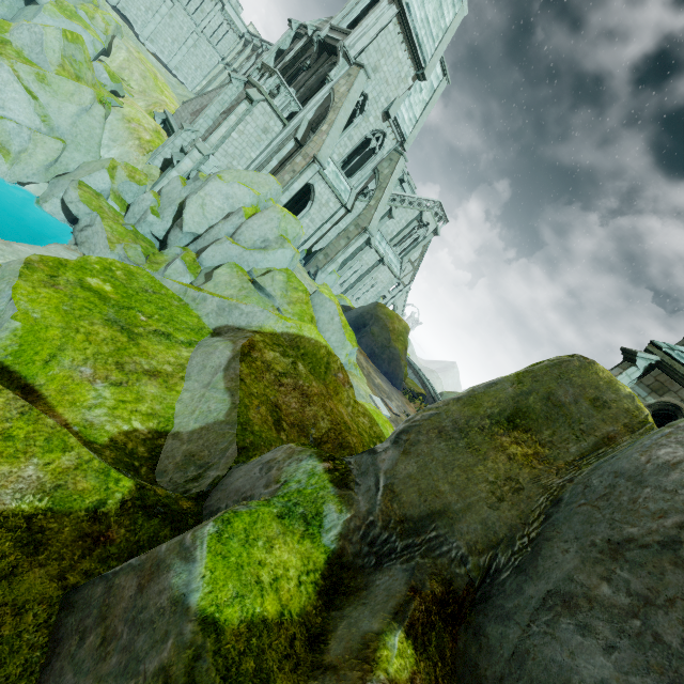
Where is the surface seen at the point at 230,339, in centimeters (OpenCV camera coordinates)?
(-141, -3, 431)

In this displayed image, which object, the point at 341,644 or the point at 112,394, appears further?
the point at 112,394

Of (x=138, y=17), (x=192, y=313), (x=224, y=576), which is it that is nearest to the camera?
(x=224, y=576)

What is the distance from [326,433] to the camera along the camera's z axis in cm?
397

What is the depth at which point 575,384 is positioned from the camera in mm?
2385

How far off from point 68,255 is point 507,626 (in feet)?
68.7

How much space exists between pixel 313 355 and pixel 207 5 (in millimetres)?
59328

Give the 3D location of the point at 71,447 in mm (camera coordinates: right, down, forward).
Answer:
(-1444, 561, 1823)

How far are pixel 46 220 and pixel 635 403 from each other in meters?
26.0

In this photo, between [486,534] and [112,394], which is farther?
[112,394]

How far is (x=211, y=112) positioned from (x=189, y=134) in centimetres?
203

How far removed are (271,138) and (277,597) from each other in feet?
88.6

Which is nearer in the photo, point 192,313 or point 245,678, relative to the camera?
point 245,678

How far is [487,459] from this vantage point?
1.98m

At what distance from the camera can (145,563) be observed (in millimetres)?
1434

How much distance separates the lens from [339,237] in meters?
27.1

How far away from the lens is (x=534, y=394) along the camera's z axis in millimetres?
2322

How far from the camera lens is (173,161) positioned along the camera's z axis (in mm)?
22172

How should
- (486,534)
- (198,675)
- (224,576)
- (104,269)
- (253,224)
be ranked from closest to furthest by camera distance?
(198,675) → (224,576) → (486,534) → (104,269) → (253,224)

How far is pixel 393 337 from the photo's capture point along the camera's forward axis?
23.7 metres

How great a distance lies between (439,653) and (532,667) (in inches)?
13.8

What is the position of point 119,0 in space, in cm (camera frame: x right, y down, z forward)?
(-2535, -3885, 3891)

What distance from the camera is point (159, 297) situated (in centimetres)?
461
